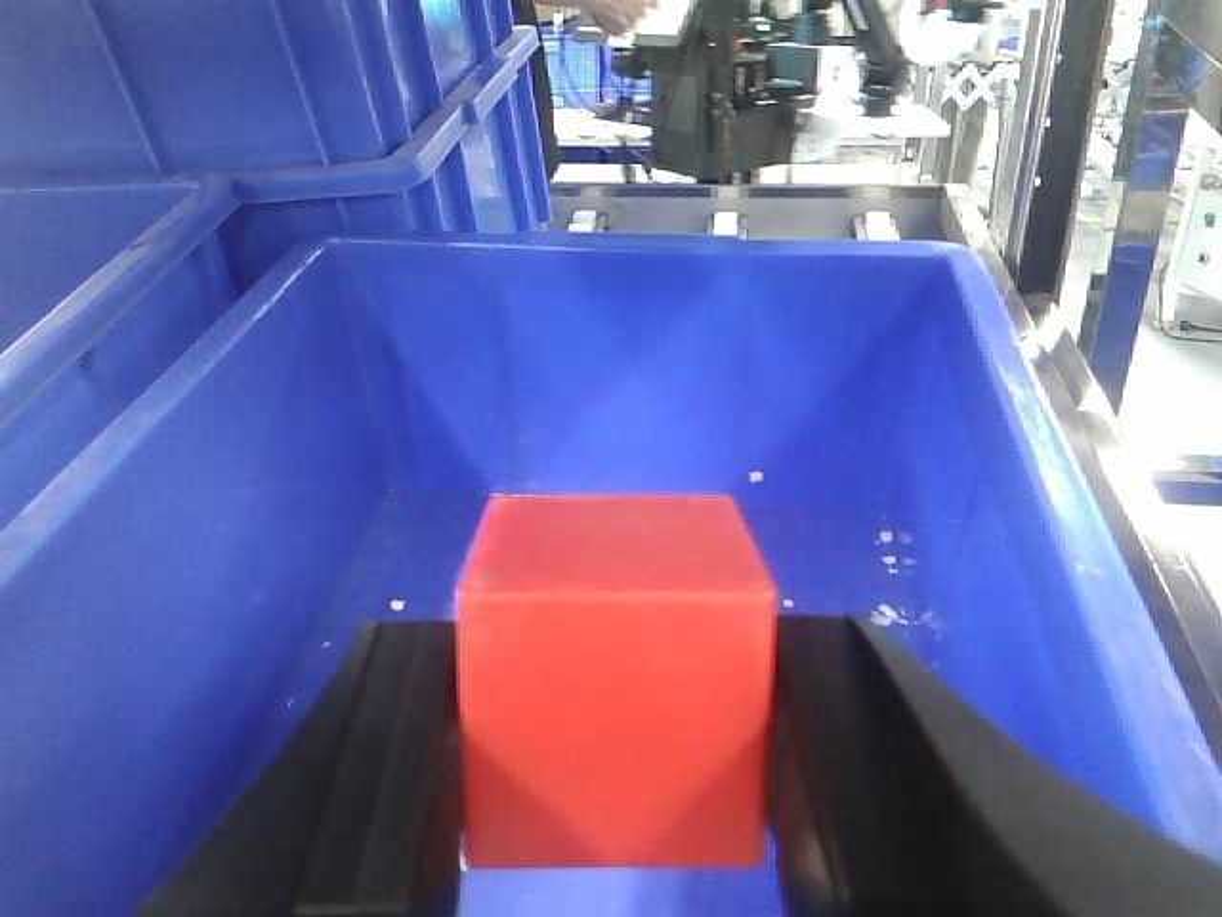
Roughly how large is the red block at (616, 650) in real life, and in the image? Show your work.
Real size ≈ 4.5 cm
Edge pixels: (616, 497), (616, 864)
Size in pixels = 864 − 497 = 367 px
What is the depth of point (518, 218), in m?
0.75
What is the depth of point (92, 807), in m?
0.33
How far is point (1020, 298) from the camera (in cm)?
76.7
